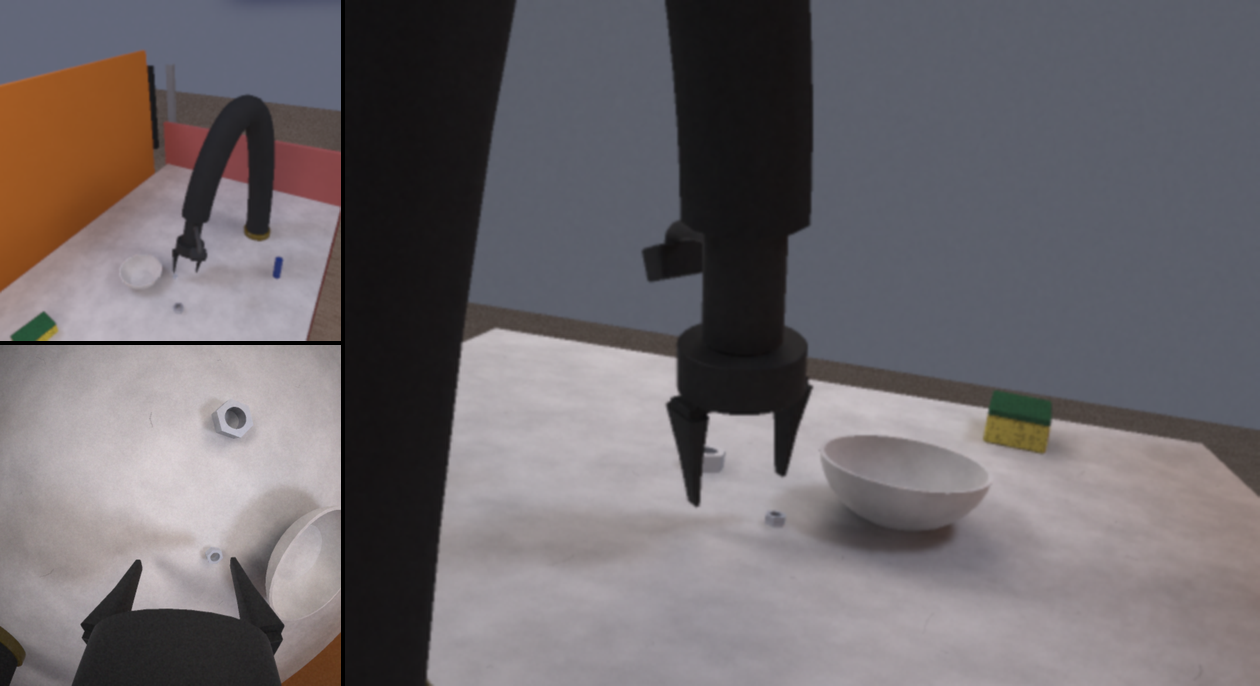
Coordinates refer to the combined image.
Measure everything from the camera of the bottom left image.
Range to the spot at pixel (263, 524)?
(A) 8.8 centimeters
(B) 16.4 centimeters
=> (B)
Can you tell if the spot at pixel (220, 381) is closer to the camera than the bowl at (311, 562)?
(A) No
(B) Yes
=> (B)
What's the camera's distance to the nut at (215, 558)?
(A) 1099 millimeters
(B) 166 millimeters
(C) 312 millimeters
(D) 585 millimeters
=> (B)
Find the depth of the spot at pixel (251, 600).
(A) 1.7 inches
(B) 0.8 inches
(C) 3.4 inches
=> (C)
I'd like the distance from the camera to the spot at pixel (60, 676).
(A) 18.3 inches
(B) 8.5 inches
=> (B)
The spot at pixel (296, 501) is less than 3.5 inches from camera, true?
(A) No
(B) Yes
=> (A)
